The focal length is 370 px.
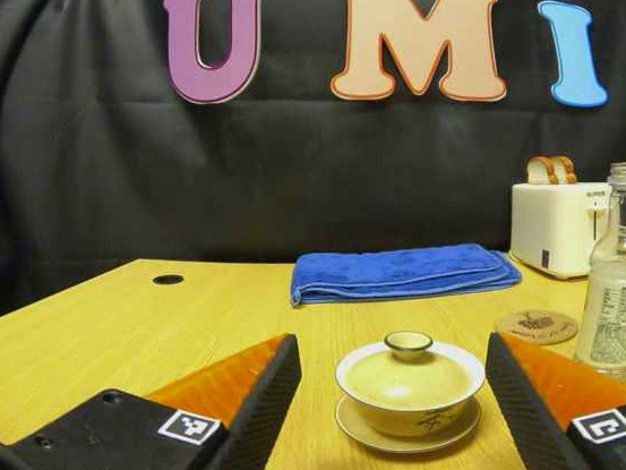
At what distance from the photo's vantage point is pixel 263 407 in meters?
0.109

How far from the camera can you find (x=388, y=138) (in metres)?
0.625

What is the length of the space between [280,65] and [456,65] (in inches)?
13.38

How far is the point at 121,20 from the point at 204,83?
0.976ft

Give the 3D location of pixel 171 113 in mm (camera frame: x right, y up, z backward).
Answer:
(-295, 257, -652)

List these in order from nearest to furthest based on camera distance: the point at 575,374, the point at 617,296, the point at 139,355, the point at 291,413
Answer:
the point at 575,374
the point at 617,296
the point at 291,413
the point at 139,355

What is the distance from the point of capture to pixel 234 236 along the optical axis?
707mm

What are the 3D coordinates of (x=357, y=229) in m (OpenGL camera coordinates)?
(0.082, 0.011, -0.673)

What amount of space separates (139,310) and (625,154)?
0.948m

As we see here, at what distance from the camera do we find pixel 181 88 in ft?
2.074

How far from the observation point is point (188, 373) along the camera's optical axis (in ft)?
0.966

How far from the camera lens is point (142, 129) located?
64.9 cm

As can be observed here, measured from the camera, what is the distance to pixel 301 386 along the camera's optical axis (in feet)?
0.925

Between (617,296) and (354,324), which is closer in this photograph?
(617,296)

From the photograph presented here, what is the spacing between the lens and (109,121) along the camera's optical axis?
63.1cm

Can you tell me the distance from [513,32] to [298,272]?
0.668m

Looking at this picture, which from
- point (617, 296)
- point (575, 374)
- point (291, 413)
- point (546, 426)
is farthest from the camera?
point (291, 413)

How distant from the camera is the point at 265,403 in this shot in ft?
0.368

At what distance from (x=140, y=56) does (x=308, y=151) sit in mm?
435

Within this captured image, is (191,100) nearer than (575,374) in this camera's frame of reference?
No

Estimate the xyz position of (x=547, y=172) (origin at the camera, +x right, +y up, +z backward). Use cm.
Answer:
(37.7, 10.6, -48.9)

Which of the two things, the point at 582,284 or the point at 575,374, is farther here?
the point at 582,284

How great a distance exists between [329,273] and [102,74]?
644 millimetres
